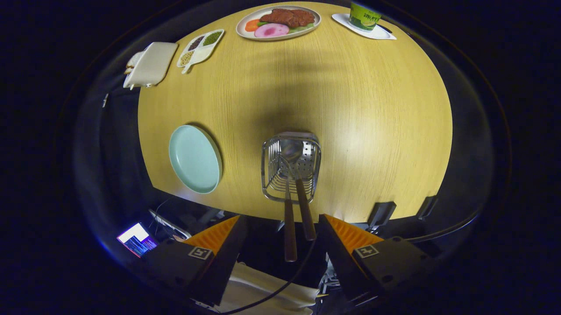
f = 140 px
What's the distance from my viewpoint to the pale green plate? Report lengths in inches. 13.5
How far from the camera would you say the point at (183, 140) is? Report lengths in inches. 12.9
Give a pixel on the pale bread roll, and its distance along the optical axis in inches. not in the image
